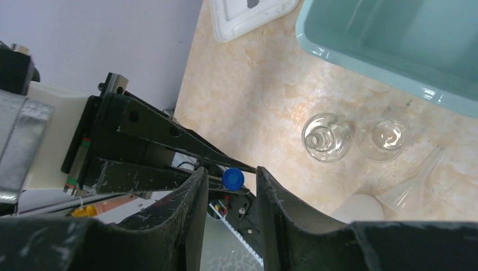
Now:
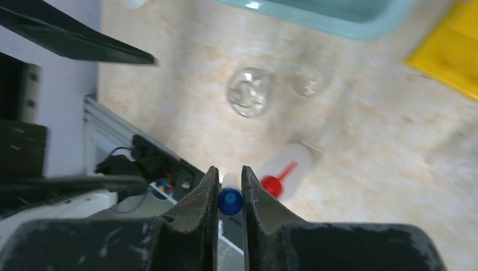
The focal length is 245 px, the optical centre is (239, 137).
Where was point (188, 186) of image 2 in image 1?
[244, 212]
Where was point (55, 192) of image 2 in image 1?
moved
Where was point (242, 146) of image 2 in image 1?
[306, 185]
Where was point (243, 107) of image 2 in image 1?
[318, 151]
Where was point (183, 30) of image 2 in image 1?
[265, 66]
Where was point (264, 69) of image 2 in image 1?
[343, 115]
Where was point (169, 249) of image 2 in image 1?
on the gripper
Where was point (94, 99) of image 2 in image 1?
[171, 113]
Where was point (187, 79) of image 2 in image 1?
[261, 111]
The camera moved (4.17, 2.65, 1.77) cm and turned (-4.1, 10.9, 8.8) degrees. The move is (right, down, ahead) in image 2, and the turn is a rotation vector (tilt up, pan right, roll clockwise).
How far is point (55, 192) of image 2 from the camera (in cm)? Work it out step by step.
Match in image 1: it moved, so can't triangulate
Depth ≈ 14.2 cm
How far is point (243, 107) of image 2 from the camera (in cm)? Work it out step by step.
Match in image 1: (318, 151)
Lens distortion: small
With the camera's turn undone = (318, 151) rotated by (4.1, -10.9, -8.8) degrees = (269, 125)
Disparity in x = 269 − 243 = 26 px
Pixels from centre = 269 − 239 = 30 px
Depth = (focal length × move right − pixels from centre × move ahead) ÷ disparity = (245 × 4.17 − 30 × 1.77) ÷ 26 = (1021.65 − 53.1) ÷ 26 = 968.55 ÷ 26 = 37.3 cm
